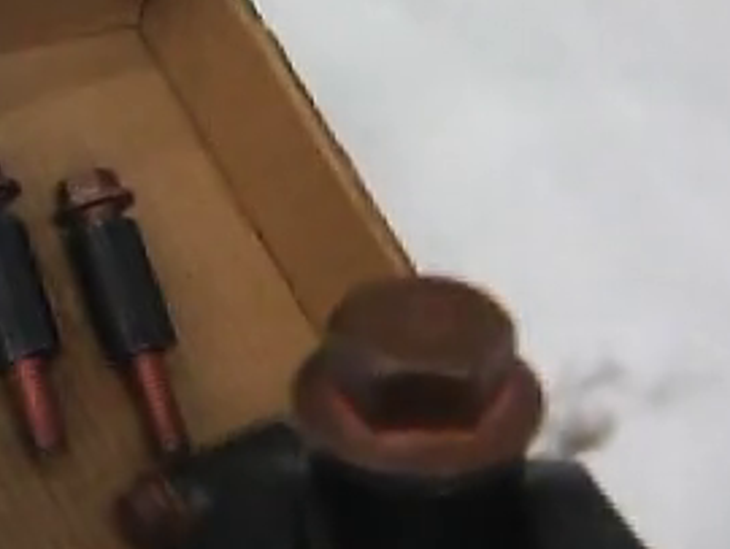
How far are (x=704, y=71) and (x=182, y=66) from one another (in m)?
0.20

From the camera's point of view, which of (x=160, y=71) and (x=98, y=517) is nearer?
(x=98, y=517)

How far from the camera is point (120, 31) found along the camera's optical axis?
0.38 meters

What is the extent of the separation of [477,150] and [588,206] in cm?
4.1

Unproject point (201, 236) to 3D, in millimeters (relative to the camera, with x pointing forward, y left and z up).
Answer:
(361, 44, 10)

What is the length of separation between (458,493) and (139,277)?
242 mm

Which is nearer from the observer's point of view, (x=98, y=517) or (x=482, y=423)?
(x=482, y=423)

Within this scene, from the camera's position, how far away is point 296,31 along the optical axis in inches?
15.82

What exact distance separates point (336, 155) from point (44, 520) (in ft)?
0.37

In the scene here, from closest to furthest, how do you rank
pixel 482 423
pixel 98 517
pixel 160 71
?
pixel 482 423 → pixel 98 517 → pixel 160 71

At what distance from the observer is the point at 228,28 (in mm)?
355

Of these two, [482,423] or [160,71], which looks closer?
[482,423]

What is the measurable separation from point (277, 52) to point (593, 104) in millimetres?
135

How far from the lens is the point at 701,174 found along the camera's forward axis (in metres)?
0.45

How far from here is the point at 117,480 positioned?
0.32 metres

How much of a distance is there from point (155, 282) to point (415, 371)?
246mm

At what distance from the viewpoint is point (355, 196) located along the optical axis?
34.3 cm

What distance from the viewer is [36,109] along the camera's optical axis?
355mm

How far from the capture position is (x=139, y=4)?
1.224 feet

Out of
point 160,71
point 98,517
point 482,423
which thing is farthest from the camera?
point 160,71

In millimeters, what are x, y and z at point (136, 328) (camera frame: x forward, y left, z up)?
(326, 55, -13)

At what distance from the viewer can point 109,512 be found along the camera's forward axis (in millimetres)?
319

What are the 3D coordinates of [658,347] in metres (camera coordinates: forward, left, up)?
(0.412, -0.090, -0.022)
